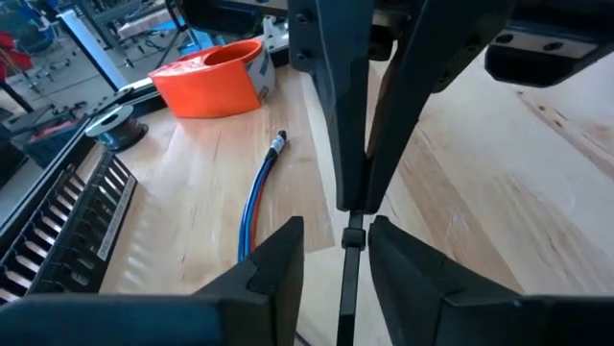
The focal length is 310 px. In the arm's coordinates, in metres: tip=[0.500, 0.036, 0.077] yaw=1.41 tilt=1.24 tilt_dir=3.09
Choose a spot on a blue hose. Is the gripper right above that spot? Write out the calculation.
Blue hose: at (251, 201)
Where the gripper would land: (378, 330)
Offset right in the image ~ -0.085 m
Offset up in the image ~ 0.112 m
Image right, in the arm's axes = (cos(yaw), sin(yaw)) = (cos(1.41), sin(1.41)) = (0.160, 0.987)
Image up, in the arm's axes = (-sin(yaw), cos(yaw)) = (-0.987, 0.160)
Move = offset right * image right + offset up * image up = -0.085 * (0.160, 0.987) + 0.112 * (-0.987, 0.160) = (-0.124, -0.066) m
Goal = tip + move = (0.500, 0.036) + (-0.124, -0.066) = (0.376, -0.030) m
Length of the move = sqrt((-0.124)**2 + (-0.066)**2) = 0.140 m
Lined up (within 0.02 m)? 0.140 >= 0.02, so no
